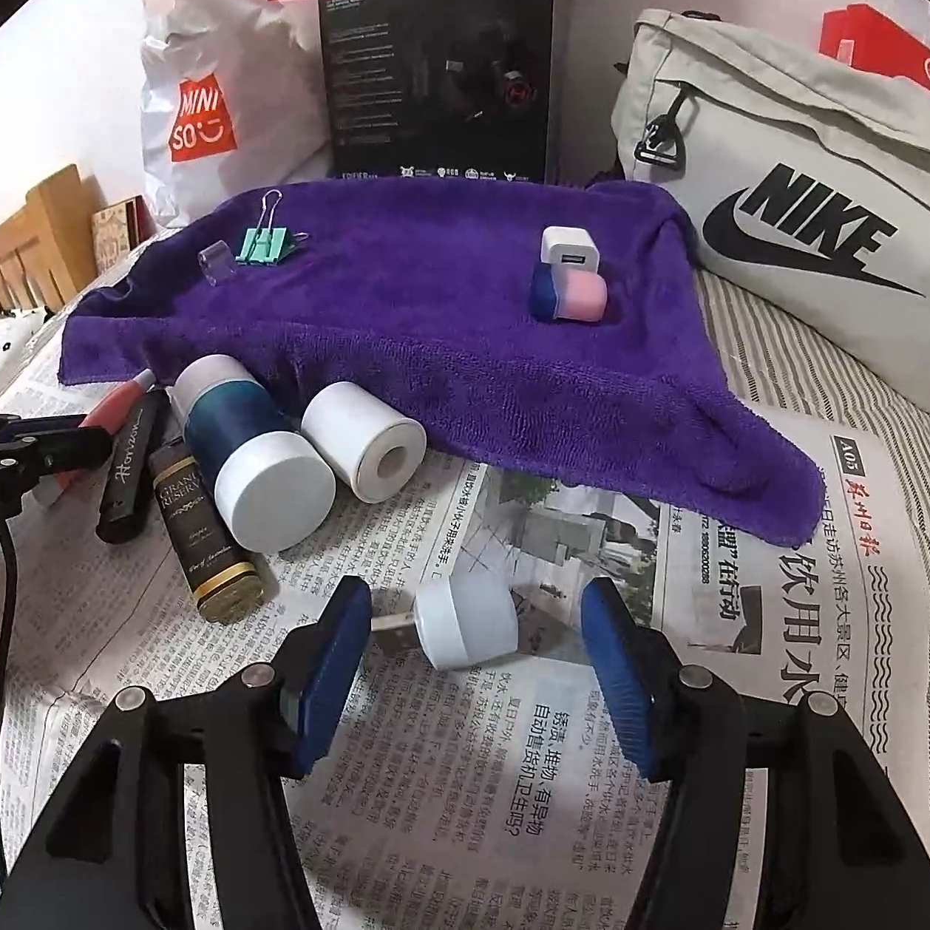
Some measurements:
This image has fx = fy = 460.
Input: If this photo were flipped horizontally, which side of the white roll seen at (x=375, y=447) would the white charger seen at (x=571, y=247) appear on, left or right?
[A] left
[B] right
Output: A
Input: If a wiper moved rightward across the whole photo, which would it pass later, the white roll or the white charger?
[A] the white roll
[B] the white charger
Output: B
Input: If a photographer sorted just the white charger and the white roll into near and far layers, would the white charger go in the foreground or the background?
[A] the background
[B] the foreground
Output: A
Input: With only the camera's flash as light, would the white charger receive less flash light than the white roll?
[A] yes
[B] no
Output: A
